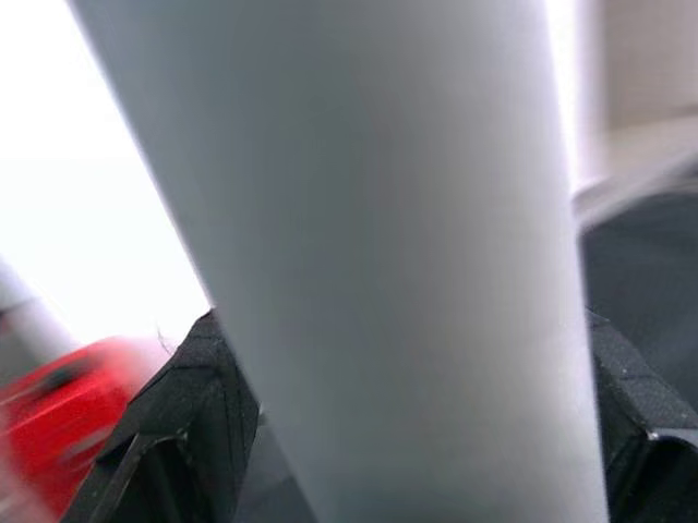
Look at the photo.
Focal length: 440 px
Prompt: Check whether the distance from the camera to the spot at (615, 360) exceeds 4 cm. (Y/N)
Response: Y

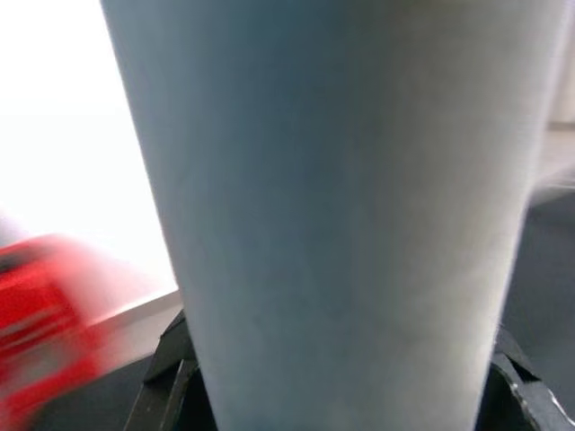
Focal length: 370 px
Prompt: Check whether the distance from the camera to the spot at (448, 300) exceeds 8 cm. (Y/N)
Response: N

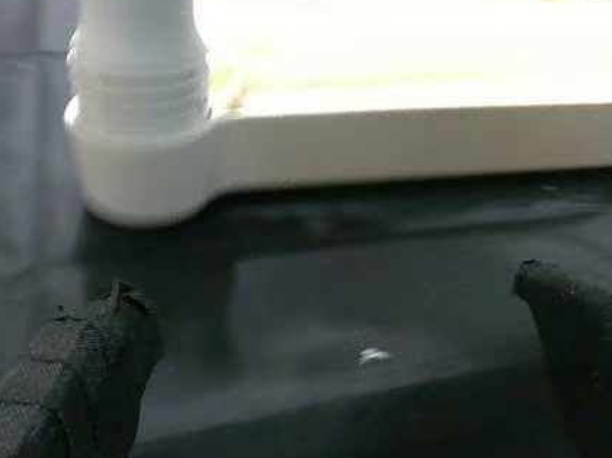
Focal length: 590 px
Prompt: Check whether the distance from the camera to the spot at (15, 271) exceeds 29 cm. (Y/N)
Response: N

